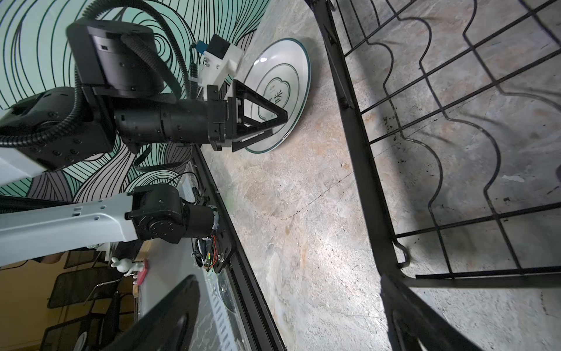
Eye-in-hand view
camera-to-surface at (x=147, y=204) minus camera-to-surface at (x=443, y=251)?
approximately 6.1in

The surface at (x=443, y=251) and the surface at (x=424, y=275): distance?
approximately 1.0in

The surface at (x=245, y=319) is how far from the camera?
approximately 12.2in

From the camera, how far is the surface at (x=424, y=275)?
approximately 6.8in

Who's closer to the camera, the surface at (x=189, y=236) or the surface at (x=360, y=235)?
the surface at (x=360, y=235)

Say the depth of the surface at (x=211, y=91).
approximately 9.5in

